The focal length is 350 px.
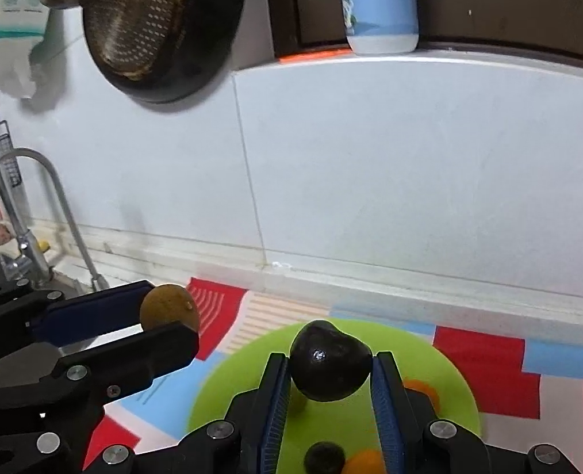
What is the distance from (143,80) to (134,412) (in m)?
0.307

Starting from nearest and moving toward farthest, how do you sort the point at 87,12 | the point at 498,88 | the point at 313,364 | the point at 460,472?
1. the point at 460,472
2. the point at 313,364
3. the point at 498,88
4. the point at 87,12

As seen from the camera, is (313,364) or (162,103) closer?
(313,364)

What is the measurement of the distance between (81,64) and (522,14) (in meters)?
0.499

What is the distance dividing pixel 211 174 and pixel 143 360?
277mm

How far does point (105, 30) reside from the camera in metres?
0.278

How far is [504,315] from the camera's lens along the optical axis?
0.261 meters

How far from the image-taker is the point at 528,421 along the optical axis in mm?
202

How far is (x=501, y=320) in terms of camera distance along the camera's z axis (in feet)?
0.863

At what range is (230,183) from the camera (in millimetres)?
354

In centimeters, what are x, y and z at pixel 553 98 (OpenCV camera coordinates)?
(17.5, -10.2, 18.1)

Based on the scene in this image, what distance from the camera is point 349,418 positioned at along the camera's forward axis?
24.1cm

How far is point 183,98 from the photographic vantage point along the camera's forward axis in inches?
12.88

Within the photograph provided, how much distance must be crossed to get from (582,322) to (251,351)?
0.300 meters

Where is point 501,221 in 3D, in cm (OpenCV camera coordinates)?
(16.3, -1.5, 24.3)

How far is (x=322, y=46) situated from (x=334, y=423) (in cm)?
33.1

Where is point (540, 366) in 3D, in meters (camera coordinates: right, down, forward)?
(0.213, 0.109, 0.235)

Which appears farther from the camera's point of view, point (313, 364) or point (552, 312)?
point (552, 312)

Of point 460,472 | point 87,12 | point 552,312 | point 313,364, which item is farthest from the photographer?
point 87,12

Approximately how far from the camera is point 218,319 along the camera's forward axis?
0.369 m

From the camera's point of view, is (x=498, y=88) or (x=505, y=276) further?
(x=505, y=276)

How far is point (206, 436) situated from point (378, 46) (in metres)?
0.267

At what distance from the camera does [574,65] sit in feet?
0.648
